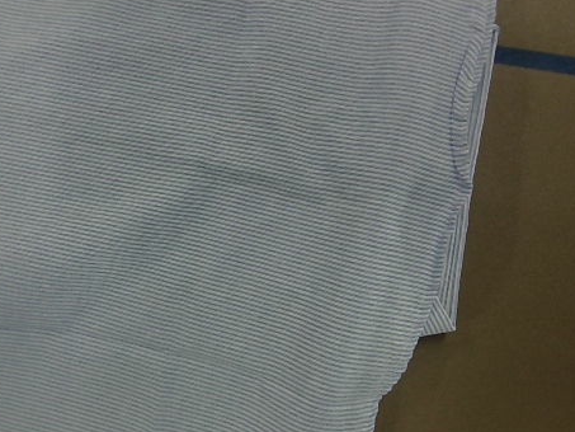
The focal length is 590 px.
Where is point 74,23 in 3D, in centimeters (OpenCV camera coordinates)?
(-11.9, -10.7, 32.6)

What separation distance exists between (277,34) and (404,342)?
176 millimetres

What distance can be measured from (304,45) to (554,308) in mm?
193

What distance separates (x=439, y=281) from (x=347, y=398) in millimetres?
78

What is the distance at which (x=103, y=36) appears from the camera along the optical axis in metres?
0.32

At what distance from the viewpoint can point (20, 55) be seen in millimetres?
325

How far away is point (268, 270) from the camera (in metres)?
0.31

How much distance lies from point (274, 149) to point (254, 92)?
0.03 m

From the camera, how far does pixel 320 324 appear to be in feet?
1.01

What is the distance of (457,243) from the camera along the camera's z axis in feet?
1.04

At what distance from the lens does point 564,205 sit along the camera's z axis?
319mm

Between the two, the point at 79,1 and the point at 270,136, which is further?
the point at 79,1

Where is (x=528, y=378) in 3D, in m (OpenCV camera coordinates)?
(0.128, 0.086, 0.315)

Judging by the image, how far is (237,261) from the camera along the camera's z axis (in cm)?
31.3

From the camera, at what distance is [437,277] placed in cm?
31.2

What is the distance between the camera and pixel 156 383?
0.31 metres

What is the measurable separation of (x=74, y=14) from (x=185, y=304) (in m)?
0.17

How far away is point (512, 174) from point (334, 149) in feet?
0.32

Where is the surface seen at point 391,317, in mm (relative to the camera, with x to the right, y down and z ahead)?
(54, 53, 307)
